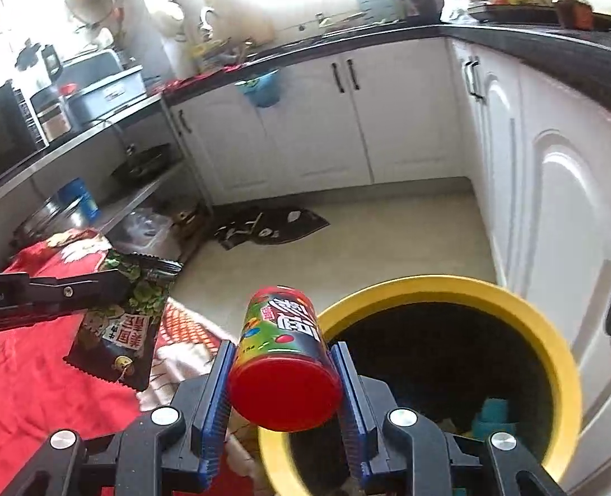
Query: Nearer to camera: the point at x=41, y=327, or the point at x=247, y=169?
Result: The point at x=41, y=327
Query: Find the candy tube and give the pixel.
Result: x=284, y=364
Query: Is it the point at x=512, y=20 or the point at x=427, y=257 that's closer to the camera?
Result: The point at x=512, y=20
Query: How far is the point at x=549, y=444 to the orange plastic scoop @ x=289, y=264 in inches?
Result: Not in frame
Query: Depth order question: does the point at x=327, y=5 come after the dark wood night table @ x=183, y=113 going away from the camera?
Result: Not visible
Query: Find the distance between the snack wrapper @ x=124, y=322 and the camera. Measure in inches.
Result: 6 in
